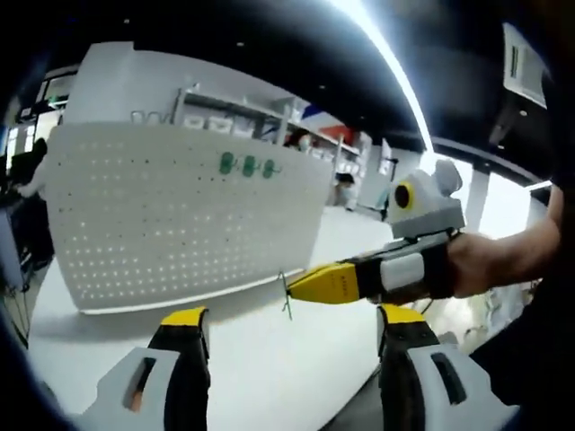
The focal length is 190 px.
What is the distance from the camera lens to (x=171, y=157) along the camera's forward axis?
265mm

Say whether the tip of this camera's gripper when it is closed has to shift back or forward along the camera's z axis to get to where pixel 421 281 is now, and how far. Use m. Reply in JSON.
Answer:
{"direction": "back", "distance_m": 0.017}

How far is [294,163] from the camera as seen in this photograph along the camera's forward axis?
459 mm

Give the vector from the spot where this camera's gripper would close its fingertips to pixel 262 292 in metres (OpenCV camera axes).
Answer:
(-0.072, 0.145, 0.362)

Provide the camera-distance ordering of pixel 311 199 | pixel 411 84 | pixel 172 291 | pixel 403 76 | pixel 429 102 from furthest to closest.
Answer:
pixel 429 102 → pixel 411 84 → pixel 403 76 → pixel 311 199 → pixel 172 291

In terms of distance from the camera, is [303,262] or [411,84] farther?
[411,84]

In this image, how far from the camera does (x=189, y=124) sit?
1.704 meters

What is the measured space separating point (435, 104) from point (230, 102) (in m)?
3.380

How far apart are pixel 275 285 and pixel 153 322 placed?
349 mm

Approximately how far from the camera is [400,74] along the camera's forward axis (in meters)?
1.602

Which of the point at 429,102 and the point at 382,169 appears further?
the point at 429,102

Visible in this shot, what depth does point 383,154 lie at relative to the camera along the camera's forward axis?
1894 mm

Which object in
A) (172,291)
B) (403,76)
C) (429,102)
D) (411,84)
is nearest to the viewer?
(172,291)

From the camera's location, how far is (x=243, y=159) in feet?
1.193

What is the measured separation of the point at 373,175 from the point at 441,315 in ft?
17.099

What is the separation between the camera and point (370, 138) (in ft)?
16.165

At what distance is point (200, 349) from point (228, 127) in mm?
2354

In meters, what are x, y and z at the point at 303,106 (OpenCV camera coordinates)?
(0.219, -1.957, 2.889)

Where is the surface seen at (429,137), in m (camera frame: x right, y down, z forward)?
(3.170, -1.876, 3.231)

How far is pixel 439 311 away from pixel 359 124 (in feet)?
15.912

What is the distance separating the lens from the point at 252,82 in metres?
2.531

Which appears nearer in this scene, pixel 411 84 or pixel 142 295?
pixel 142 295

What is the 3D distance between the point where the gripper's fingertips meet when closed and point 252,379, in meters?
0.253

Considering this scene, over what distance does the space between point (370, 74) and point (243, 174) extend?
319.3cm

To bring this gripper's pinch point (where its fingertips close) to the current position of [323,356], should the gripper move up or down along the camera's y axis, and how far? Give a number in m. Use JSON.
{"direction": "down", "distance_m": 0.225}

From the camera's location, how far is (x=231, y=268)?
43.4 cm

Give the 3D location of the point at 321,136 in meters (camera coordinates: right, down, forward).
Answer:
(0.571, -1.559, 3.298)
